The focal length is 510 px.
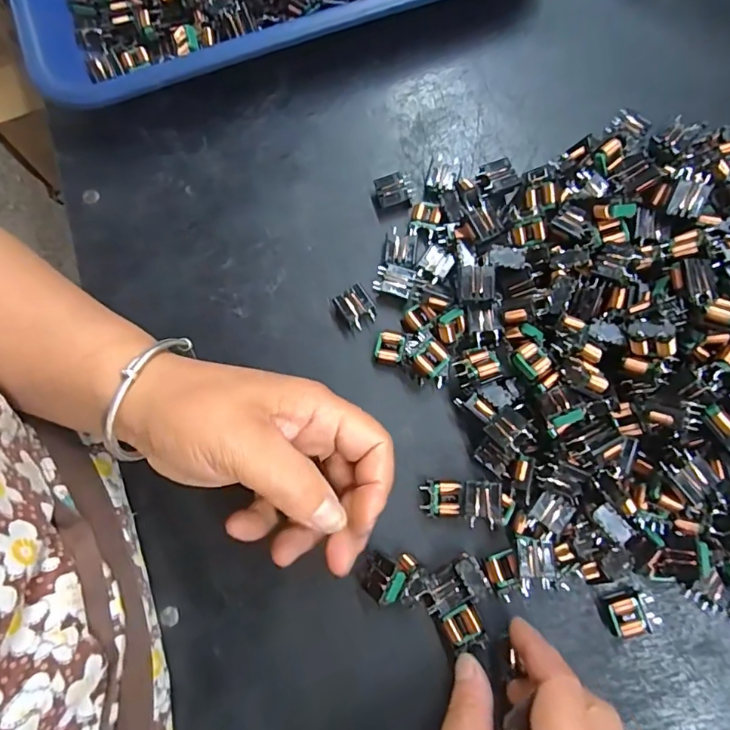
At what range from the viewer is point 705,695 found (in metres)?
0.26

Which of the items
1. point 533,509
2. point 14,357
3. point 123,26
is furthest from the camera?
point 123,26

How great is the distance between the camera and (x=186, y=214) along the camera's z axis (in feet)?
1.06

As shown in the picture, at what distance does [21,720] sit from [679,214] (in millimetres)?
342

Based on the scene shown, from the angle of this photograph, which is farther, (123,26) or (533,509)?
(123,26)

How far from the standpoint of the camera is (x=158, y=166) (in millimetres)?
330

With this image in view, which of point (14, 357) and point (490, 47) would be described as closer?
point (14, 357)

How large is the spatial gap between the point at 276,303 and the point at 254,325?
0.02 m

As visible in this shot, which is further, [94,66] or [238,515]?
[94,66]

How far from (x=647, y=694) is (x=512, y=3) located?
16.68 inches

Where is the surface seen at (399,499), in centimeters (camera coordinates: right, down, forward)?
(1.9, 7.3, 28.1)

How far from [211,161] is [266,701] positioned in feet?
1.02

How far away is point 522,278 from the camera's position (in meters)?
0.28

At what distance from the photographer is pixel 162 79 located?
1.003ft

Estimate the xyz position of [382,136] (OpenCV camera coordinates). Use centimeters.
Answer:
(1.2, -14.9, 32.7)

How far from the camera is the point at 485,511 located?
10.23 inches

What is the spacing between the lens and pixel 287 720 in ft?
0.89

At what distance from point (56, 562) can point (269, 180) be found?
0.23 meters

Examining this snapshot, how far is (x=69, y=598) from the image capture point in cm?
21.1

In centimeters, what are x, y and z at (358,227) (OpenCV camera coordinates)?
(-0.3, -8.5, 31.2)

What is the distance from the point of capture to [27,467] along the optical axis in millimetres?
232

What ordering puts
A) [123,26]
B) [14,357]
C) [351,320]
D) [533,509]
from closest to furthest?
[14,357]
[533,509]
[351,320]
[123,26]

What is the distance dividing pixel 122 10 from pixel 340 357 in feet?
0.87
